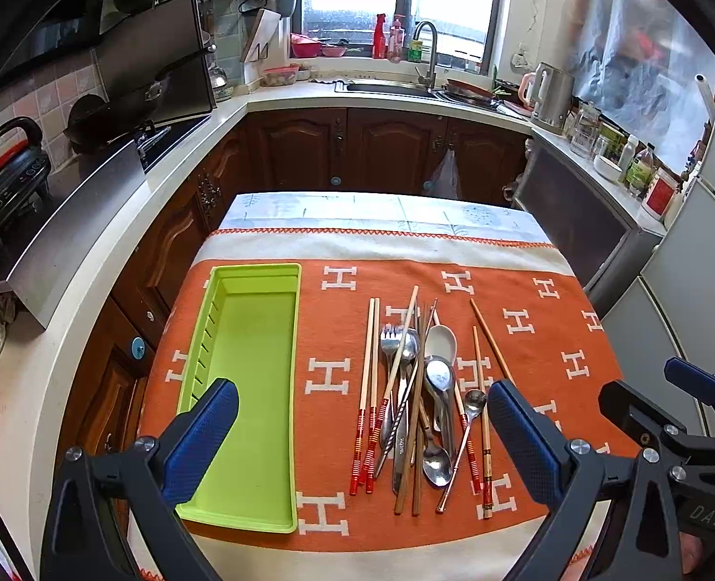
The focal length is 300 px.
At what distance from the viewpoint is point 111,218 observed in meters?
0.345

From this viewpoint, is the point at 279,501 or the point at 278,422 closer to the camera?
the point at 279,501

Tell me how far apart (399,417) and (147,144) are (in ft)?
2.671

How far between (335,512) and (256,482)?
81 millimetres

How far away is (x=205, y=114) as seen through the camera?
727 millimetres

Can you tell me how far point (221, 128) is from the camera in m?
0.647

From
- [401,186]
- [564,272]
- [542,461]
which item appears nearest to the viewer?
[542,461]

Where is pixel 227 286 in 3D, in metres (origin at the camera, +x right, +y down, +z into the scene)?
(-0.175, -0.006, 0.374)

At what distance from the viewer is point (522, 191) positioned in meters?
1.032

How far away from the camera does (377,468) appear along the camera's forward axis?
247 mm

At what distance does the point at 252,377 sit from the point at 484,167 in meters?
1.148

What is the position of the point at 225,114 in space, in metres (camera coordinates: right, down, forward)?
(-0.393, -0.527, 0.710)

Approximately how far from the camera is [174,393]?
28.1 centimetres

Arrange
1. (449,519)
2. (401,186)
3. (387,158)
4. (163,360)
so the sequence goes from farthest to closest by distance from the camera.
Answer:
(401,186), (387,158), (163,360), (449,519)

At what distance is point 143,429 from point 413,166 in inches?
44.38

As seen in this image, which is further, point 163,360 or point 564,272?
point 564,272

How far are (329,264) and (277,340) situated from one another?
145 millimetres

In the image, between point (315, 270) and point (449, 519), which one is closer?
point (449, 519)

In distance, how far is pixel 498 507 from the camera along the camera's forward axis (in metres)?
0.218

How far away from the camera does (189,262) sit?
0.588 metres

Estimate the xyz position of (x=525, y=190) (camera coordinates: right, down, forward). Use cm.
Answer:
(67.8, -41.0, 101.1)

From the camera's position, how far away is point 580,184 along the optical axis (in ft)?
2.315

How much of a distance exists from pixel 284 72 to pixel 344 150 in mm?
497
